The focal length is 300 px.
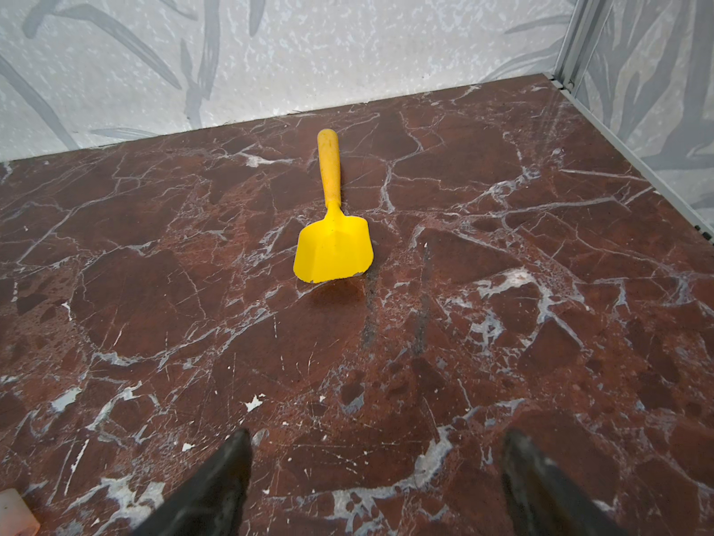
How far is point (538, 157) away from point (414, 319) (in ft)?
0.811

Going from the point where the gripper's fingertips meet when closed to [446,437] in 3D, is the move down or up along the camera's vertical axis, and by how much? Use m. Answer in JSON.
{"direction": "down", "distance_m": 0.056}

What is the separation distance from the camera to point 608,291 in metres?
0.240

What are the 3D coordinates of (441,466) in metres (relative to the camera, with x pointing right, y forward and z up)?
(0.054, 0.190, -0.119)

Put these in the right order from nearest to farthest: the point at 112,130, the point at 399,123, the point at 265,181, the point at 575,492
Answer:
the point at 575,492 < the point at 265,181 < the point at 399,123 < the point at 112,130

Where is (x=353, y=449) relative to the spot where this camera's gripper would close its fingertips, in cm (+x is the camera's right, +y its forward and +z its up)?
(-0.6, 10.9, -6.3)

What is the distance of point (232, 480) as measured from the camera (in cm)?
8.1

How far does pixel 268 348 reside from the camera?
254 millimetres

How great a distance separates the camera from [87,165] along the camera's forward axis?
1.481 ft

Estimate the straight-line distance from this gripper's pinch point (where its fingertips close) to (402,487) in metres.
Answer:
0.124

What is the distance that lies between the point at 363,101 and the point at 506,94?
0.714ft

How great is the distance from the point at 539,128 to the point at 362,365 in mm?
355

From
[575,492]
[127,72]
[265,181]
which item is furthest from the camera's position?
[127,72]

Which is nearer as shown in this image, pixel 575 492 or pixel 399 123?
pixel 575 492

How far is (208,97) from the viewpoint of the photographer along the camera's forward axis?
1.571 feet

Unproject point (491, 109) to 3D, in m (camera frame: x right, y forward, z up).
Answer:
(0.186, 0.406, 0.204)

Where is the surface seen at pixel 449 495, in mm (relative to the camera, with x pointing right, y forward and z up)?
(57, 181, -131)

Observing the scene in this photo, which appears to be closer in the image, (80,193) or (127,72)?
(80,193)

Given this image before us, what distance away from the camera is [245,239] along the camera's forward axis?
12.90 inches

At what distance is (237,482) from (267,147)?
1.330 feet

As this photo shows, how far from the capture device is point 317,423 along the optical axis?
0.215 m

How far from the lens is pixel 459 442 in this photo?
19.6 cm

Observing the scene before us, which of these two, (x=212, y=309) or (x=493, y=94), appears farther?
(x=493, y=94)

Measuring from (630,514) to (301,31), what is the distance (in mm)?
563

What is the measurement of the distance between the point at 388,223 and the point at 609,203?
22.4 centimetres

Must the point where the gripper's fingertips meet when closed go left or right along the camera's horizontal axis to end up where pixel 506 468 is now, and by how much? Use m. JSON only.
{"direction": "right", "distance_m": 0.041}

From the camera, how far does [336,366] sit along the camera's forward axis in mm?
237
